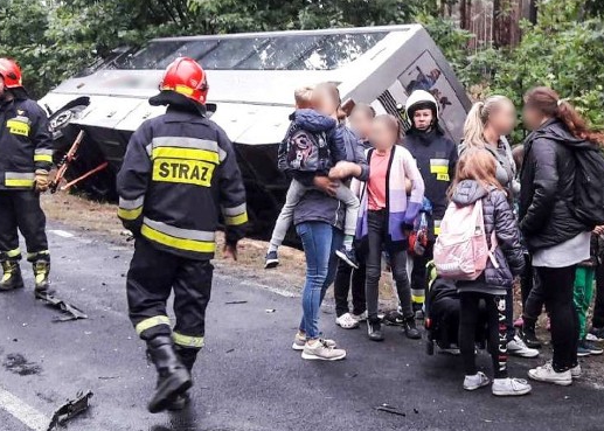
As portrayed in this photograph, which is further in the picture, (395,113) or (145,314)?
(395,113)

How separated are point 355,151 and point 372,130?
38 cm

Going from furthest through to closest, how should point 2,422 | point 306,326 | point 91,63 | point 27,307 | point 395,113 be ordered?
point 91,63 → point 395,113 → point 27,307 → point 306,326 → point 2,422

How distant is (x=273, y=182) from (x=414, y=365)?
4010 mm

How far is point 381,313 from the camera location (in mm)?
6551

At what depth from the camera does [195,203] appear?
14.4 feet

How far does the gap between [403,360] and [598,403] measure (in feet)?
4.05

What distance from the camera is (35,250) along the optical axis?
6.83 meters

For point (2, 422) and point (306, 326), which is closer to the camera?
point (2, 422)

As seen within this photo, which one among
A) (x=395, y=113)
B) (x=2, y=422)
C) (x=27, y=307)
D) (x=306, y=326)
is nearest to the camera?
(x=2, y=422)

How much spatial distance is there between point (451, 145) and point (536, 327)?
148 cm

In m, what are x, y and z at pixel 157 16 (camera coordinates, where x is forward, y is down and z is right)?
(15.28, -3.54, -2.58)

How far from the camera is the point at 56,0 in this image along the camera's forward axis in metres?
16.8

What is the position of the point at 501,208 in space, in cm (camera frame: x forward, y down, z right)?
(480, -4, 111)

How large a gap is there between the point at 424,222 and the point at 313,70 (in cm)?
407

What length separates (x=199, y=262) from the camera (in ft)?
14.7

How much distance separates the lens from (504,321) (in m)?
4.97

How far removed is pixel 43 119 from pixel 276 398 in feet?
11.2

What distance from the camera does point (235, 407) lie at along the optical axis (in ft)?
14.9

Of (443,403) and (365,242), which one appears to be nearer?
(443,403)

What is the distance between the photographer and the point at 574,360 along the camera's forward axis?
195 inches

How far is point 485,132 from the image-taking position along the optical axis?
510cm

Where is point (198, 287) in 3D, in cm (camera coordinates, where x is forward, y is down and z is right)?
(450, 38, -54)
